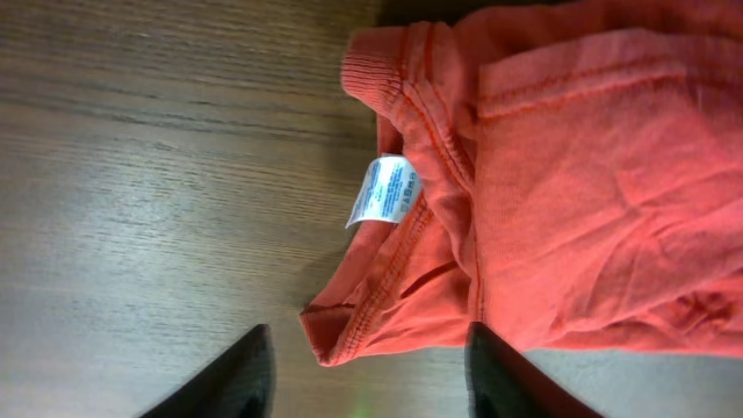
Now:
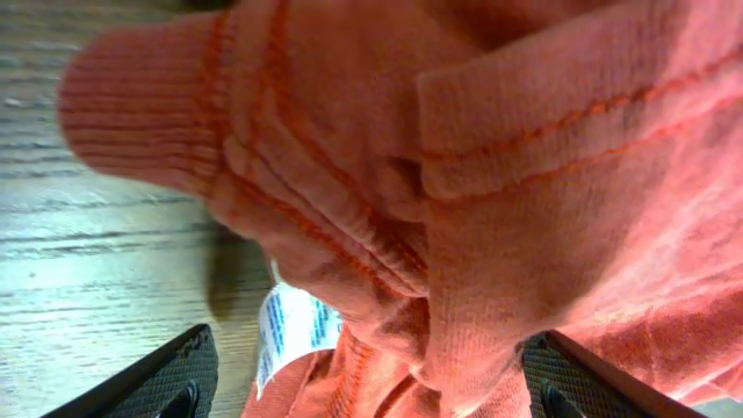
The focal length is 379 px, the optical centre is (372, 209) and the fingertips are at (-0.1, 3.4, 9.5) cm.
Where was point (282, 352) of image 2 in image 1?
[366, 208]
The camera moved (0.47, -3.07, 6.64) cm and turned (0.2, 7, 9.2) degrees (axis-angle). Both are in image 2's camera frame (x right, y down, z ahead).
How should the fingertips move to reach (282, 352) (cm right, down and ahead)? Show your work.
Same point in image 1: (366, 208)
Lens distortion: small
Corrected for the turn = (366, 208) rotated by (-0.2, -7, -9.2) degrees = (320, 214)
Parallax in y = 214 - 352 = -138 px
Pixels from centre = 214 - 209 = 5 px
Depth = (focal length × move down - pixels from centre × move ahead) / parallax = (379 × (-3.07) - 5 × 6.64) / (-138) = (-1163.53 - 33.2) / (-138) = -1196.73 / (-138) = 8.7 cm
Right of the camera = (x - centre x) × depth / focal length = (282 - 372) × 8.7 / 379 = -2.1 cm
Down from the camera = (y - centre y) × depth / focal length = (352 - 209) × 8.7 / 379 = 3.3 cm
Offset = (right, down, depth) - fingertips = (-2.1, 3.3, 8.7) - (-0.1, 3.4, 9.5) = (-2.0, -0.1, -0.8) cm
Would closing now pinch that exact spot? yes
